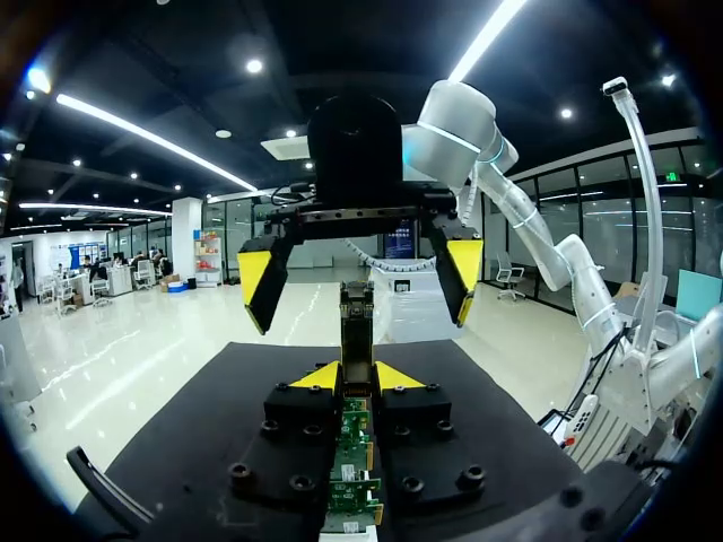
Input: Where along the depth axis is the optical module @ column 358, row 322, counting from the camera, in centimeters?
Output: about 10.9 centimeters
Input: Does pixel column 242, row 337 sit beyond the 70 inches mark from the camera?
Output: yes
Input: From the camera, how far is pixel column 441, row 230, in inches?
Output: about 5.5 inches
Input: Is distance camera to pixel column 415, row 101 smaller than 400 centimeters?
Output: yes
